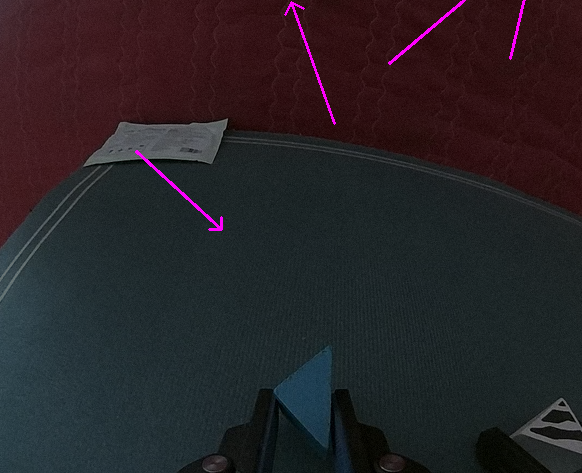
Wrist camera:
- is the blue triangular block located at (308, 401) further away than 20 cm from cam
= No.
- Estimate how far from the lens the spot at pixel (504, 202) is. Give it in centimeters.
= 35
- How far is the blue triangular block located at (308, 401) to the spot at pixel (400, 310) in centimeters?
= 11
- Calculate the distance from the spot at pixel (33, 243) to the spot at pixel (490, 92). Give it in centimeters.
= 50
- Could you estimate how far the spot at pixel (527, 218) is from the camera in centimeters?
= 34
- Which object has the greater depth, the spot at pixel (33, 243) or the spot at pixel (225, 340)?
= spot at pixel (33, 243)
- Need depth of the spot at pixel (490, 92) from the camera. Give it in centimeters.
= 35
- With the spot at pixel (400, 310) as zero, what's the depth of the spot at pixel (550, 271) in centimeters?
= 7
